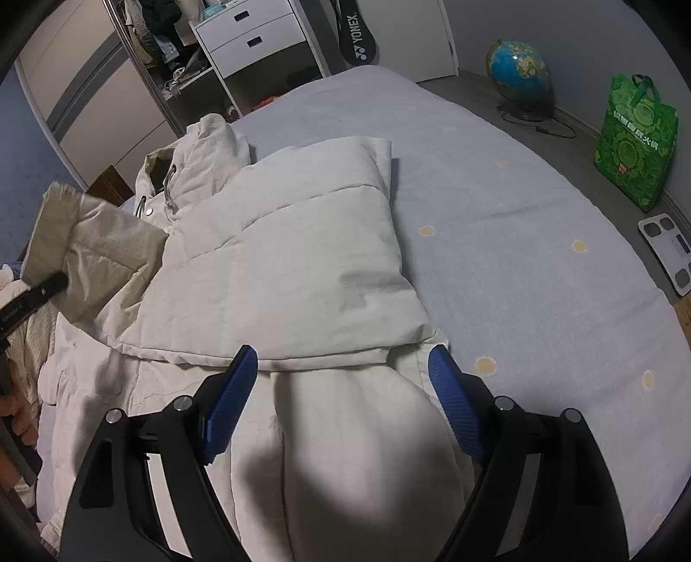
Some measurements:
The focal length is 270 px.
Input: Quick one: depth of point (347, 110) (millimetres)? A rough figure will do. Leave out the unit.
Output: 427
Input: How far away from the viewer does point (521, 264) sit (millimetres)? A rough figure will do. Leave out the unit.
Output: 150
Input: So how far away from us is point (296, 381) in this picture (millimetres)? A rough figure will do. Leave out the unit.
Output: 127
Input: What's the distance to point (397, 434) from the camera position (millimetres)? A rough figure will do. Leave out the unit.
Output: 95
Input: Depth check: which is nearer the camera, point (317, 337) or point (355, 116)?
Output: point (317, 337)
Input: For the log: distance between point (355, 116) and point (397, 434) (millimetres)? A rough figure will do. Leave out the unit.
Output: 453
